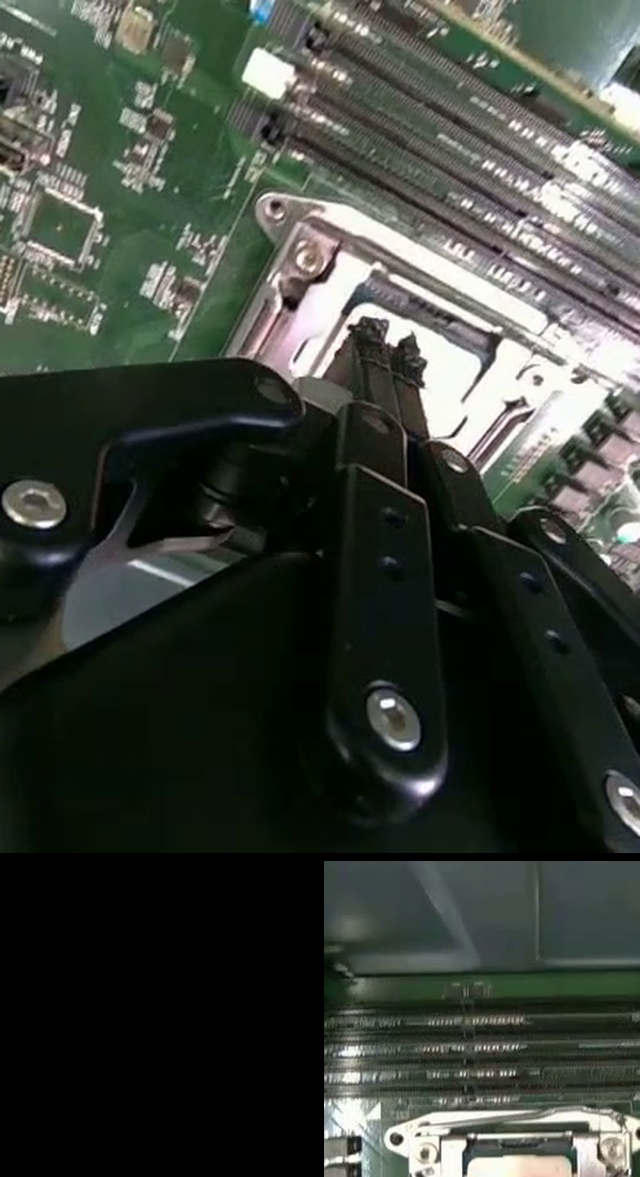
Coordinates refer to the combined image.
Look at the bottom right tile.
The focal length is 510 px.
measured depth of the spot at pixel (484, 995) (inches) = 8
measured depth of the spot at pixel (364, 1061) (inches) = 8
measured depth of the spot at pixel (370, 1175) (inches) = 8
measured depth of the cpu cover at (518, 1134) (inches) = 7
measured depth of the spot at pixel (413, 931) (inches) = 6
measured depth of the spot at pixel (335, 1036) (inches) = 8
